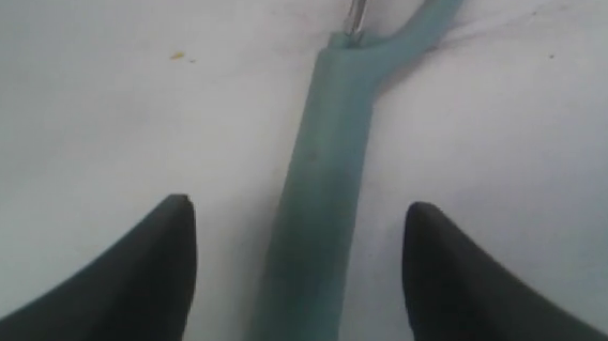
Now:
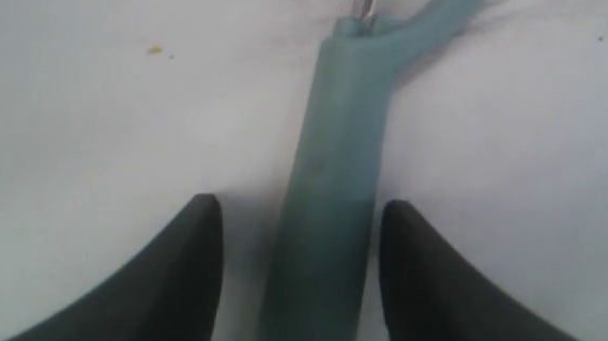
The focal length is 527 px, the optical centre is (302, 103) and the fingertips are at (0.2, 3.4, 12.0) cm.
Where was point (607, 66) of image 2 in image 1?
[559, 79]
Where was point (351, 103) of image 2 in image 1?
[340, 103]
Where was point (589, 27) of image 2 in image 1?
[543, 46]
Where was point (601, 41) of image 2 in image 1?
[552, 58]
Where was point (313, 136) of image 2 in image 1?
[307, 131]
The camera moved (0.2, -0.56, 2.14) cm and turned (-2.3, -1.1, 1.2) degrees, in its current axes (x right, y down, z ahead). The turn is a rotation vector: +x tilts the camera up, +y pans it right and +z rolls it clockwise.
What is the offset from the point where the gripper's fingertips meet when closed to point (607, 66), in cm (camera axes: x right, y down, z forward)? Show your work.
In image 1: (559, 79)
Lens distortion: small
With the camera's turn undone = (559, 79) rotated by (2.3, 1.1, -1.2) degrees = (572, 52)
Shift in x = 572 − 607 = -35 px
Pixels from centre = 572 − 302 = 270 px
Depth = (focal length × move right − pixels from centre × move ahead) / shift = (527 × 0.2 − 270 × 2.14) / (-35) = (105.4 − 577.8) / (-35) = -472.4 / (-35) = 13.5 cm
Right of the camera = (x − centre x) × depth / focal length = (607 − 302) × 13.5 / 527 = 7.8 cm
Down from the camera = (y − centre y) × depth / focal length = (66 − 103) × 13.5 / 527 = -0.9 cm
Offset = (right, down, depth) − fingertips = (7.8, -0.9, 13.5) − (0.2, 3.4, 12.0) = (7.6, -4.3, 1.5) cm
Would the fingertips close on that exact spot? no
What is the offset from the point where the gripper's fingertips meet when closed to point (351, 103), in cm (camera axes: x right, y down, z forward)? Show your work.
In image 1: (340, 103)
Lens distortion: small
With the camera's turn undone = (340, 103) rotated by (2.3, 1.1, -1.2) degrees = (350, 81)
Shift in y = 81 − 103 = -22 px
Pixels from centre = 81 − 103 = -22 px
Depth = (focal length × move down − pixels from centre × move ahead) / shift = (527 × (-0.56) − (-22) × 2.14) / (-22) = (-295.12 − (-47.08)) / (-22) = -248.04 / (-22) = 11.3 cm
Right of the camera = (x − centre x) × depth / focal length = (351 − 302) × 11.3 / 527 = 1.1 cm
Down from the camera = (y − centre y) × depth / focal length = (103 − 103) × 11.3 / 527 = 0.0 cm
Offset = (right, down, depth) − fingertips = (1.1, 0.0, 11.3) − (0.2, 3.4, 12.0) = (0.9, -3.4, -0.7) cm
Would the fingertips close on that exact spot? no
